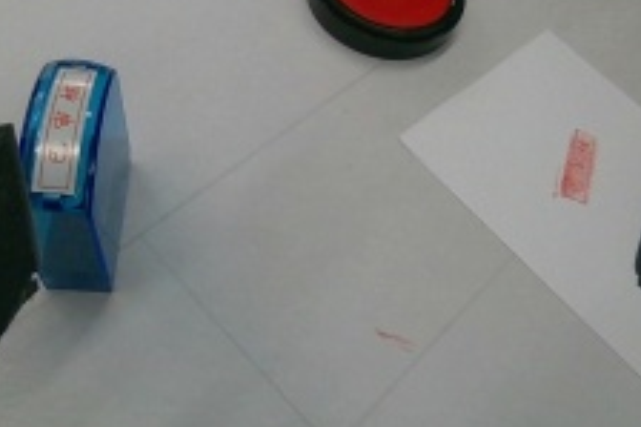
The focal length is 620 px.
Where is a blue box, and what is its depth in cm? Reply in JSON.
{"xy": [72, 130], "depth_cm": 15.4}
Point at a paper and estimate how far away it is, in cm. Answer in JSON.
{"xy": [542, 144], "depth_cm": 25.4}
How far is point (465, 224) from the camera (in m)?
0.230
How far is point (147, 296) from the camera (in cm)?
19.7
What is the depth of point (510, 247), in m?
0.229
